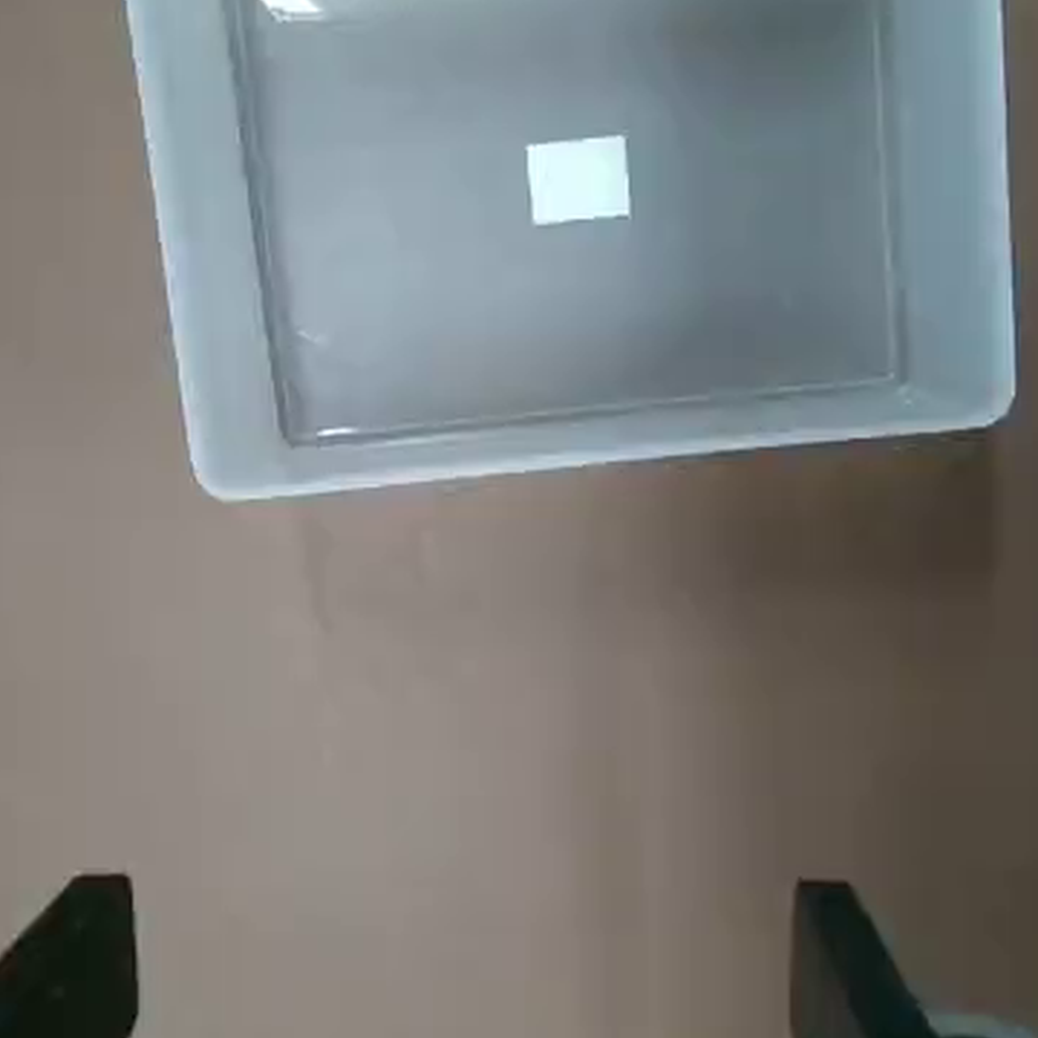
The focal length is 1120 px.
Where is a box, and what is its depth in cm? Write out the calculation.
Pixel: (583, 448)
Endpoints: (151, 179), (1003, 93)
Size in pixels = sqrt((1003 - 151)^2 + (179 - 93)^2) = 856 px
True size: about 32.4 cm
Distance = focal length * true size / size in pixels = 1120 * 32.4 / 856 = 42.4 cm
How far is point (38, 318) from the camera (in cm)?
53.5
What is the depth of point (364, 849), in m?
0.57
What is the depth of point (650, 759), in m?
0.56
